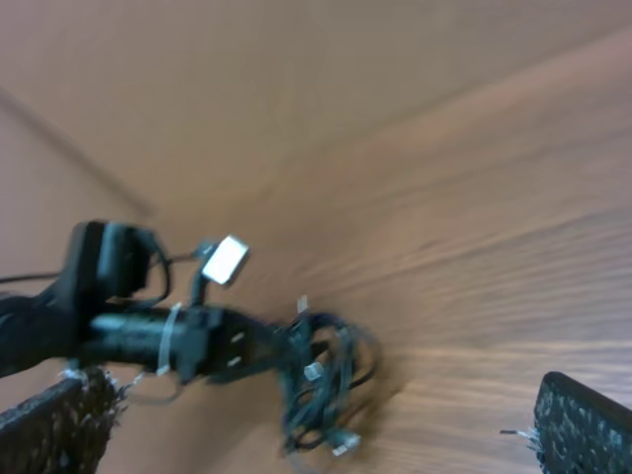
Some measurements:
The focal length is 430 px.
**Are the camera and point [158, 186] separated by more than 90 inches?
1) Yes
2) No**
2

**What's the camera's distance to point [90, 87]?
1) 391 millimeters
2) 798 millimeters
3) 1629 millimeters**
2

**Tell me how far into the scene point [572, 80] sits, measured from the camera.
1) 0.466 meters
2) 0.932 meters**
1

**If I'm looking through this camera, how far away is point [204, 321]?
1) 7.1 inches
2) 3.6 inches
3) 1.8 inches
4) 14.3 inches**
4

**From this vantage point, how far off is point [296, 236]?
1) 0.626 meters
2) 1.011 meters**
1

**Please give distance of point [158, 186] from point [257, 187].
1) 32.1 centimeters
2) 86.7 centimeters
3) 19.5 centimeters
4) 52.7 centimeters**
1

